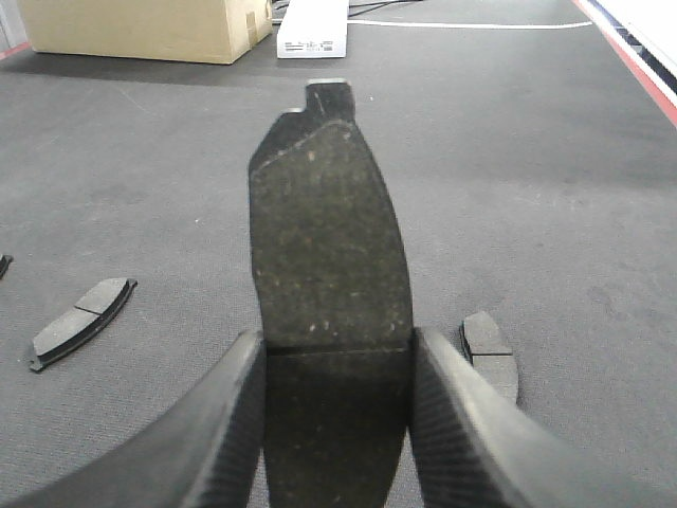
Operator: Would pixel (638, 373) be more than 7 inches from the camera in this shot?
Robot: Yes
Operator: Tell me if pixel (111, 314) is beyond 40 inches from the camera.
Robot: No
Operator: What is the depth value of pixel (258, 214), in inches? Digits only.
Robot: 4.6
